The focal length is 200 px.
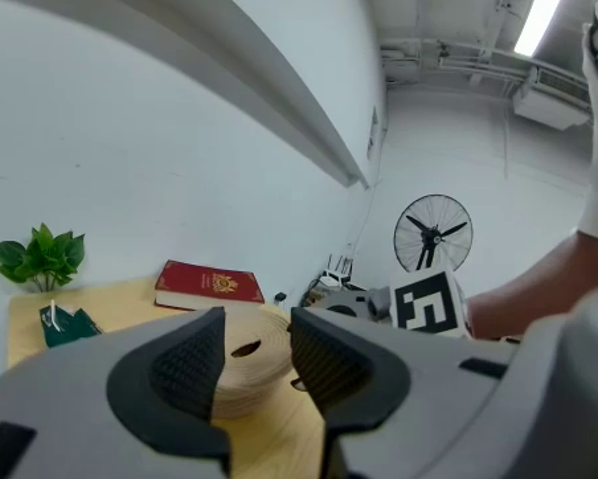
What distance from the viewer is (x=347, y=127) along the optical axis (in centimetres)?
121.6

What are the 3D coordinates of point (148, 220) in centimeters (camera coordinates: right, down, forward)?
(-40.4, -4.3, 44.6)

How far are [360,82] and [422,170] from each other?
1.86 meters

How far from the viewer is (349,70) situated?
1036mm

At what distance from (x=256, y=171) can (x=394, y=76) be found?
318.8cm

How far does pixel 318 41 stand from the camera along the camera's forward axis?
621mm

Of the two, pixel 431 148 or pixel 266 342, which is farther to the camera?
pixel 431 148

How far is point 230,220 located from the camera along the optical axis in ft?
2.47

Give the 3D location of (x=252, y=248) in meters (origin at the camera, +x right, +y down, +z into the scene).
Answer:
(-0.224, 0.044, 0.946)

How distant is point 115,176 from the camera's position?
330 millimetres

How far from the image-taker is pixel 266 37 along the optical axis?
15.36 inches

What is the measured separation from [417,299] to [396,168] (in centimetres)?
309.7

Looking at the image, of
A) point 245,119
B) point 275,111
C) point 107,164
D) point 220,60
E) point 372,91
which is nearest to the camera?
point 107,164

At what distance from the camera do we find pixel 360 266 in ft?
9.58

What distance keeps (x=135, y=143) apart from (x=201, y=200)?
0.28 metres

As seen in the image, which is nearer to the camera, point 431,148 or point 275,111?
point 275,111

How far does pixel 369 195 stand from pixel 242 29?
110.02 inches

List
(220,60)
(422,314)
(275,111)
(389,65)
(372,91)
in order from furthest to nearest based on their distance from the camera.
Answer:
(389,65) → (372,91) → (275,111) → (220,60) → (422,314)

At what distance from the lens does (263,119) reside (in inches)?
28.49

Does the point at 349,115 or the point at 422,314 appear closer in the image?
the point at 422,314

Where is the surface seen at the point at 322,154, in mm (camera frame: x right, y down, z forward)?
(181, -607, 1367)

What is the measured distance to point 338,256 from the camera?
8.131 ft

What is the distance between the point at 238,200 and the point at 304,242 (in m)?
0.87
